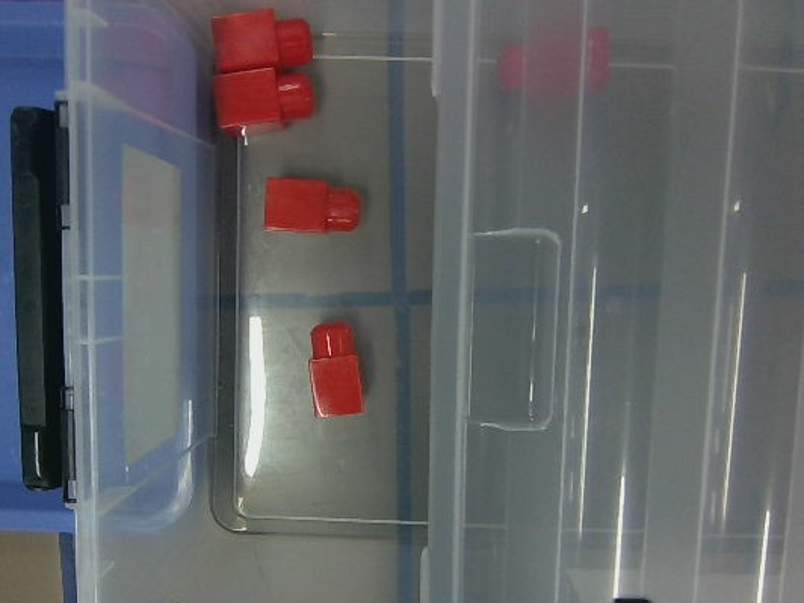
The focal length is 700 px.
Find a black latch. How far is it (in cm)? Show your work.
Pixel: (40, 129)
Endpoints: (38, 109), (46, 489)
Size in the image = sqrt((46 - 38)^2 + (489 - 109)^2) = 380 px
True size: about 17.4 cm
Distance = focal length * true size / size in the image = 700 * 17.4 / 380 = 32.1 cm
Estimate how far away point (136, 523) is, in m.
0.358
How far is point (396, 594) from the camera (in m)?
0.494
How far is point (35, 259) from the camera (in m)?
0.319
